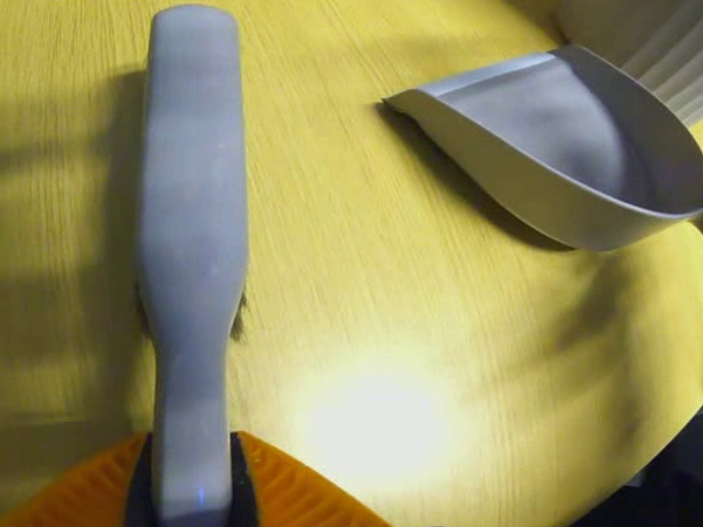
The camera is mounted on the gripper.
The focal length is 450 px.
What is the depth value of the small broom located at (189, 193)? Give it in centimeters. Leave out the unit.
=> 12.4
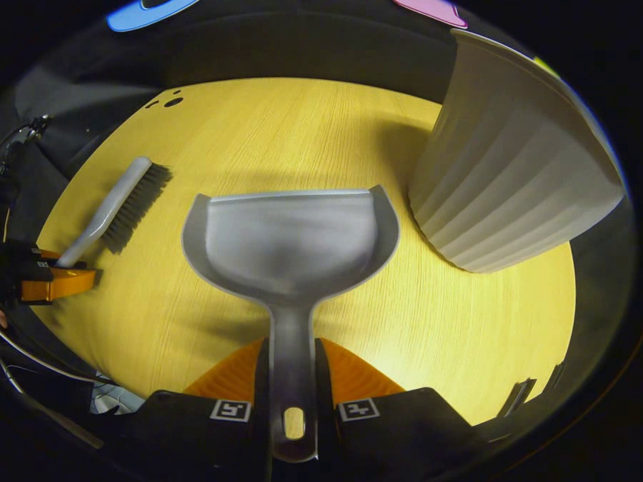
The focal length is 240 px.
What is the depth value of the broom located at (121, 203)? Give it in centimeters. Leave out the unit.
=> 17.2
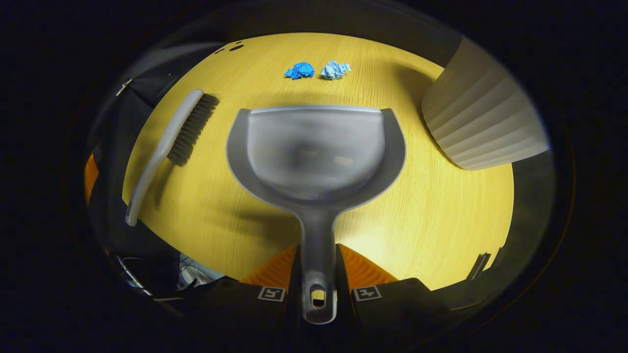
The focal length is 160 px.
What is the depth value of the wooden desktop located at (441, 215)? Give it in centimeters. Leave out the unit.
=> 16.9
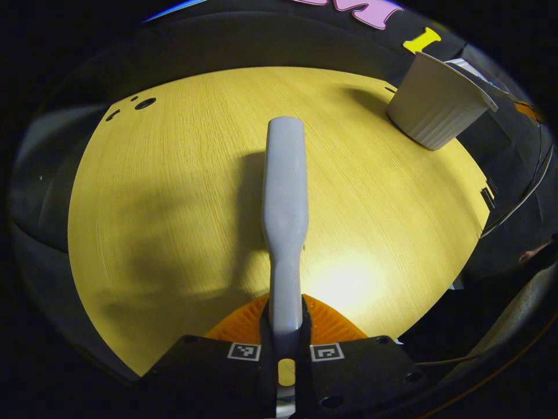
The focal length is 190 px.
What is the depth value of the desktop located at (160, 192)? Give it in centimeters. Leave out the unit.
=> 19.4
